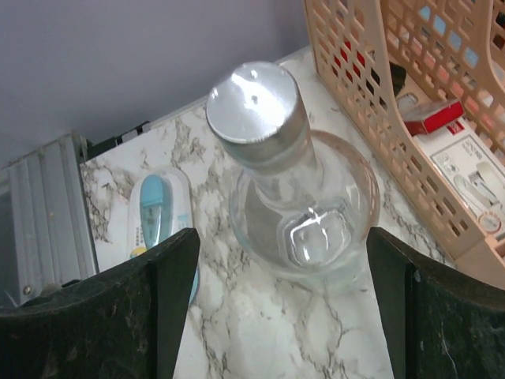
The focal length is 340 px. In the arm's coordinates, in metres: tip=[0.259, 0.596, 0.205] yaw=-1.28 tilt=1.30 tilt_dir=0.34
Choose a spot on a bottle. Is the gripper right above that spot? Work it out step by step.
Bottle: at (304, 199)
Spot straight below the gripper: (300, 258)
Error right in the picture ≈ 0.007 m
Error up in the picture ≈ 0.021 m
Picture right, in the arm's axes = (cos(yaw), sin(yaw)) = (cos(-1.28), sin(-1.28)) = (0.287, -0.958)
Picture up, in the arm's axes = (-sin(yaw), cos(yaw)) = (0.958, 0.287)
Move = error right × picture right + error up × picture up = 0.007 × (0.287, -0.958) + 0.021 × (0.958, 0.287) = (0.022, -0.001) m
Goal = tip + move = (0.259, 0.596) + (0.022, -0.001) = (0.281, 0.595) m
Distance to move = √(0.022² + (-0.001)²) = 0.022 m
Lined up (within 0.02 m)? 0.022 ≥ 0.02, so no
